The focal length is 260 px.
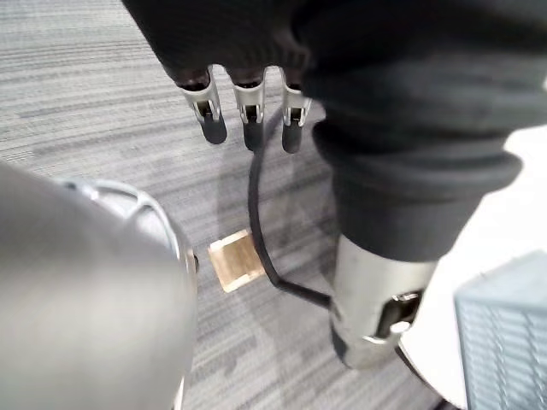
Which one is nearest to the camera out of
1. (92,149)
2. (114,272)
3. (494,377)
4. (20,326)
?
(20,326)

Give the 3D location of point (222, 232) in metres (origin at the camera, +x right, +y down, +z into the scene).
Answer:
(-0.141, 0.050, 0.630)

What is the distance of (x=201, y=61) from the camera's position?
0.286ft

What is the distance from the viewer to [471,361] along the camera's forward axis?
0.37 metres

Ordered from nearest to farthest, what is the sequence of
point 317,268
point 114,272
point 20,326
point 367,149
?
point 367,149
point 20,326
point 114,272
point 317,268

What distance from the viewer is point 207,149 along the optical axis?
62.7 centimetres

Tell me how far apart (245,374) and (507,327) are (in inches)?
21.38

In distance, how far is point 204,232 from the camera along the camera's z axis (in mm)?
611

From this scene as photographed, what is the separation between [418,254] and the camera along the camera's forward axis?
68mm

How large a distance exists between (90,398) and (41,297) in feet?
0.17

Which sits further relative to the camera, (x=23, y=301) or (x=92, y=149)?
(x=92, y=149)

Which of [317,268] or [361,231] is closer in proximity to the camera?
[361,231]

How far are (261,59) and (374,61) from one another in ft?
0.13

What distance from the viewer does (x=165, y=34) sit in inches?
3.00

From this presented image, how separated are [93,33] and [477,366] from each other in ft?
3.09

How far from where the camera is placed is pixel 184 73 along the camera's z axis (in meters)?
0.10

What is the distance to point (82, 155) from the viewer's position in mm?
529

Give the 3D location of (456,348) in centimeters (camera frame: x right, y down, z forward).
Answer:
(26.7, 20.6, 38.8)

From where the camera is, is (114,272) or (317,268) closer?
(114,272)

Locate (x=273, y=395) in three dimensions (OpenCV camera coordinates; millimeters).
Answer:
(-18, 466, 656)

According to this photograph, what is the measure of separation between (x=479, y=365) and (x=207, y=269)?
0.53 meters

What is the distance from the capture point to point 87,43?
21.77 inches
